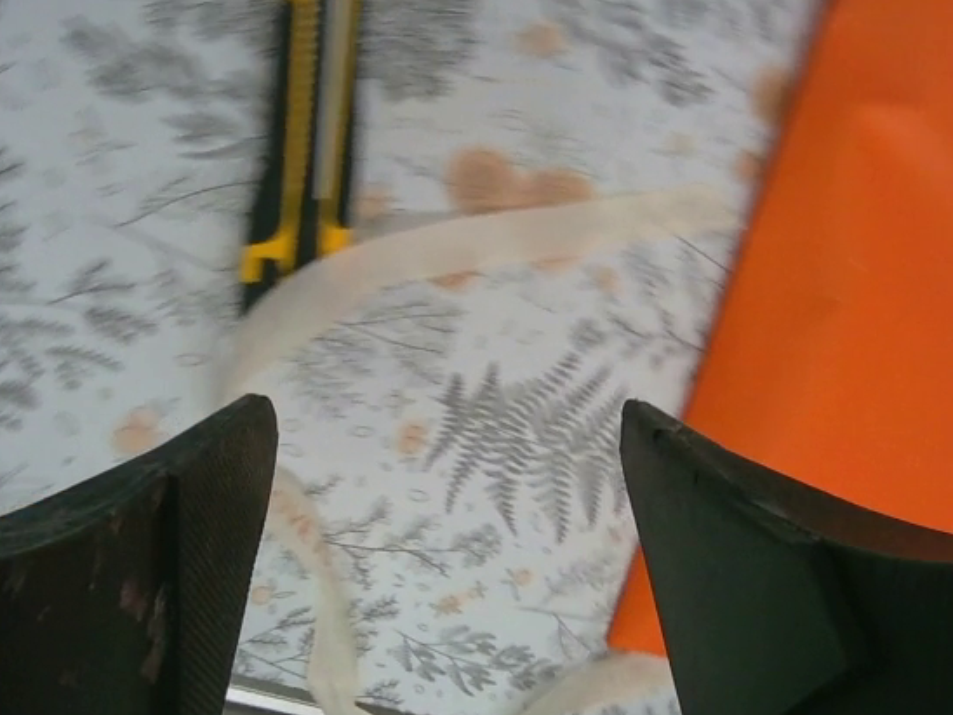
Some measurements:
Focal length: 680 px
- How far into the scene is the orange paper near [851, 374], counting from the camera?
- 355 millimetres
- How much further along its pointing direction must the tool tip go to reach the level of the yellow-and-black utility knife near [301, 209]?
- 115 millimetres
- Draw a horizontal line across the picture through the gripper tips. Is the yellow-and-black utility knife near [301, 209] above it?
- yes
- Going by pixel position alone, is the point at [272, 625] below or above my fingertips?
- below
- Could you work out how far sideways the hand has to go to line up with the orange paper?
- 213 millimetres right
